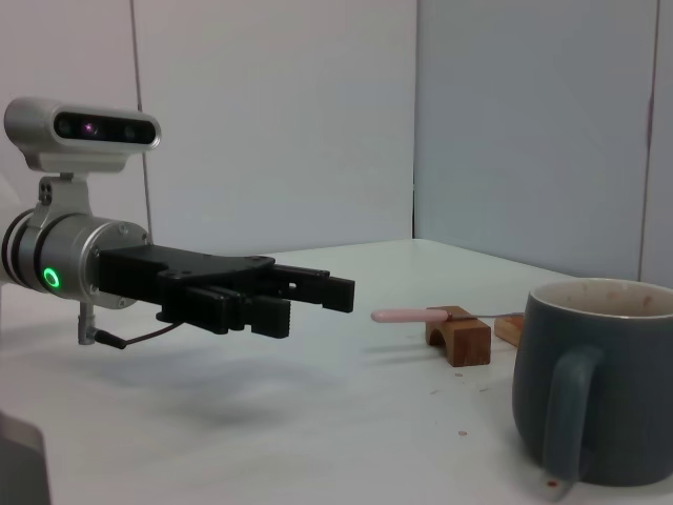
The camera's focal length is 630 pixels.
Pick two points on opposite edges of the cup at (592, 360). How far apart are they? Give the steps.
True size ≈ 11.5 cm
Opposite edges: (592, 278), (592, 483)
Size in the image = 483 − 278 = 205 px
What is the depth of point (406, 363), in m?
0.480
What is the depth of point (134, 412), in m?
0.400
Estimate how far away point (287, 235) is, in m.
0.912
